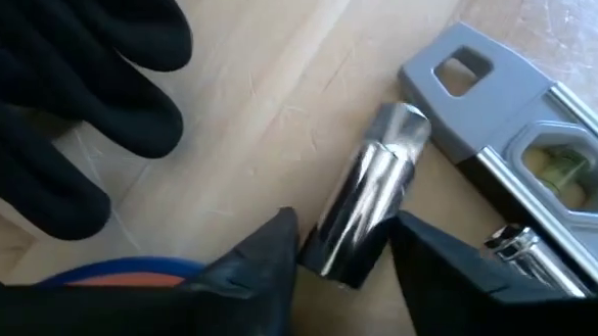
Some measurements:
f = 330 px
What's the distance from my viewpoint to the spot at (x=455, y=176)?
approximately 10.9 centimetres
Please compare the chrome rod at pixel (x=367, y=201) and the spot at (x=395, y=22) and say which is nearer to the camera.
the chrome rod at pixel (x=367, y=201)
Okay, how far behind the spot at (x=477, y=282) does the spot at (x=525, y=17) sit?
approximately 6.3 centimetres
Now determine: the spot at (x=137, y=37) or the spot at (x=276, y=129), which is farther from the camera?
the spot at (x=276, y=129)
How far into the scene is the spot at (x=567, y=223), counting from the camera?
approximately 9.3 centimetres
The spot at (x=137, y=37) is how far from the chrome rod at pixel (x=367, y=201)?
approximately 7.3 centimetres
